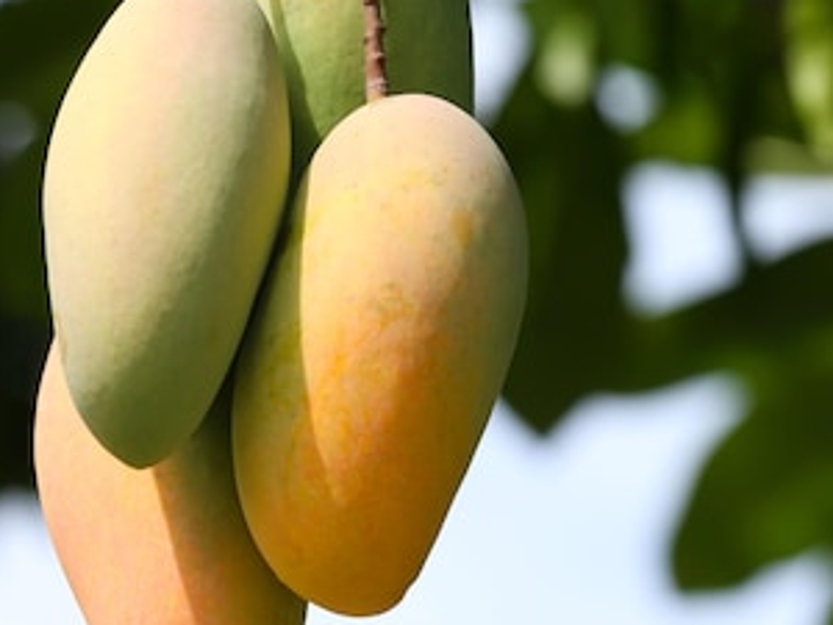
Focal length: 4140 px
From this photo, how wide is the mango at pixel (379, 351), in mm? approx. 62 millimetres
